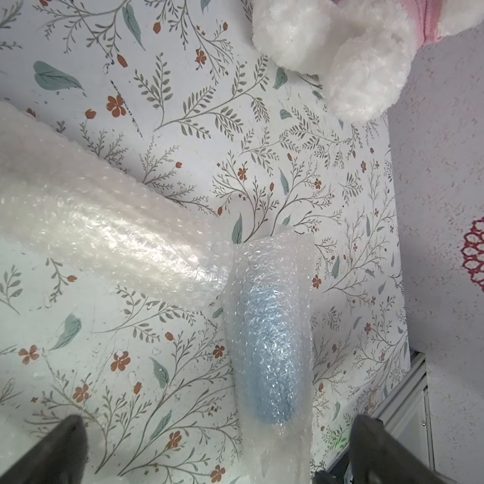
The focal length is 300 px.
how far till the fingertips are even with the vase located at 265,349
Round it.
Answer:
about 0.17 m
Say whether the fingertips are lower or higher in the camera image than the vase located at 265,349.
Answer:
lower
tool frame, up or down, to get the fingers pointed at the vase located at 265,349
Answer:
down
